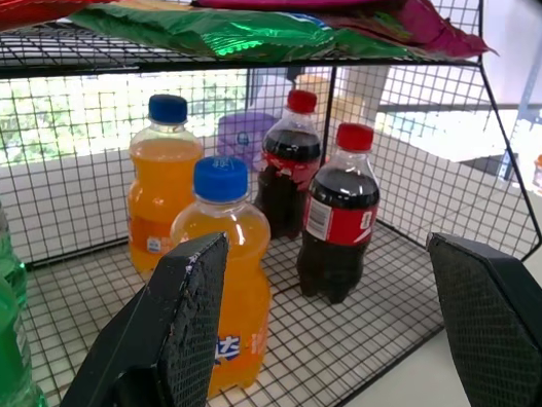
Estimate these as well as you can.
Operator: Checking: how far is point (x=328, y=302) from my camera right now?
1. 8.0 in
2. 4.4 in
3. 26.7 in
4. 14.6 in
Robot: 4. 14.6 in
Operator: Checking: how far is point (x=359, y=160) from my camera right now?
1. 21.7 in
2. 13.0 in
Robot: 2. 13.0 in
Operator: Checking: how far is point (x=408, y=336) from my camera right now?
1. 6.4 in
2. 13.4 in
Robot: 2. 13.4 in
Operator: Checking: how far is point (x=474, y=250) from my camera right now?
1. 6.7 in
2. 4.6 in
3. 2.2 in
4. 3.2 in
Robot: 4. 3.2 in
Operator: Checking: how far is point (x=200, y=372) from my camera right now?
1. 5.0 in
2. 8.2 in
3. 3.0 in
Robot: 3. 3.0 in
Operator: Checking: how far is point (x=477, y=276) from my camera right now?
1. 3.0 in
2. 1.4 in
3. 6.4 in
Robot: 1. 3.0 in
